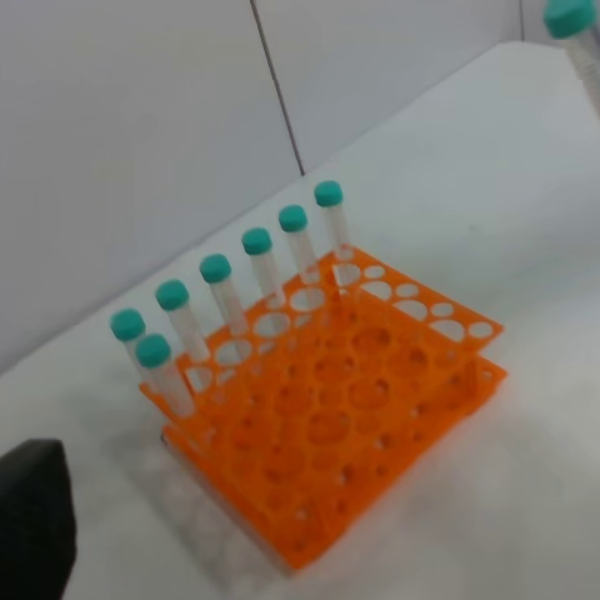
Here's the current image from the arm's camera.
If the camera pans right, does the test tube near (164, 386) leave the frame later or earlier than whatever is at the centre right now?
earlier

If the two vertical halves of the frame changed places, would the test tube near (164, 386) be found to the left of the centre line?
no

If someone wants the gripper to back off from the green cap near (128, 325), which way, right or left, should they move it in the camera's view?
right

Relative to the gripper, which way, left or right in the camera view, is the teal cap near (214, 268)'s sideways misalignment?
left

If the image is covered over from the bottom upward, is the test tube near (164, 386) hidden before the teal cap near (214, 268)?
yes

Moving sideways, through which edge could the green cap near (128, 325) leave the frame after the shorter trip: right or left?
left

